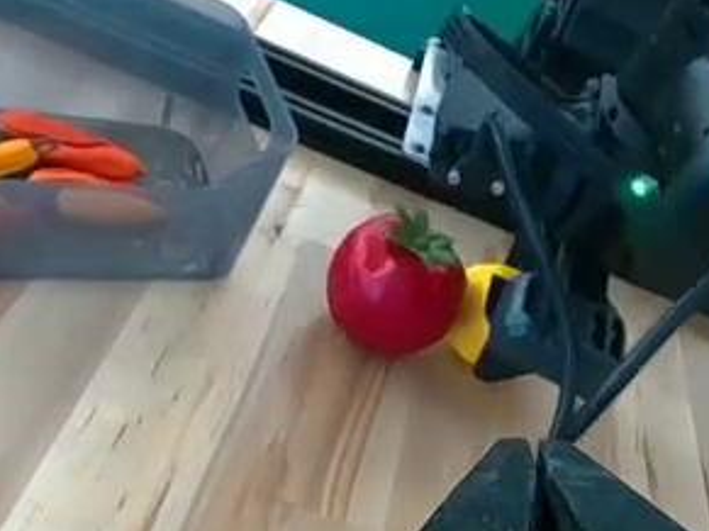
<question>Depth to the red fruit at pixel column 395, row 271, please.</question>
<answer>0.369 m</answer>
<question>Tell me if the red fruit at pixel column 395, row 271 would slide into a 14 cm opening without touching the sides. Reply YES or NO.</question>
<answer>YES</answer>
